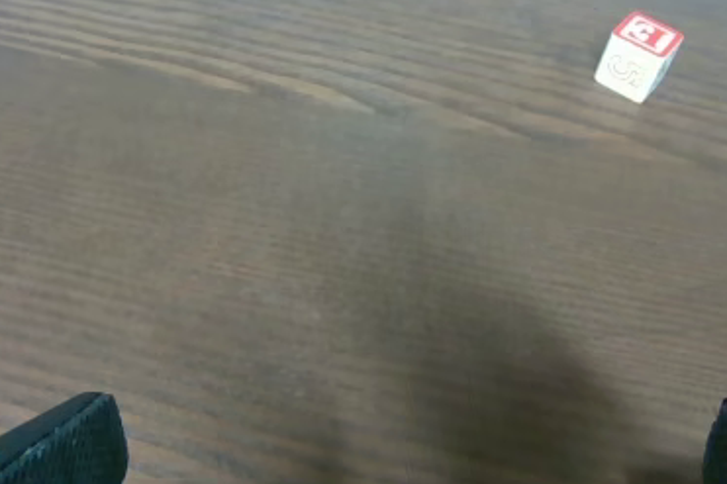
(1) Quick one: lateral offset from the jaws to the white cube at (643,46)? I need it in centimeters.
Solution: Roughly 11.8 cm right.
(2) How far ahead of your fingertips is the white cube at (643,46), counting only the way the gripper faces? I need it in centimeters.
Solution: Approximately 25.4 cm.
(3) From the gripper's perspective, how far above or below its aim is the white cube at (643,46)? I need it in centimeters.
Solution: Roughly 0.3 cm up.
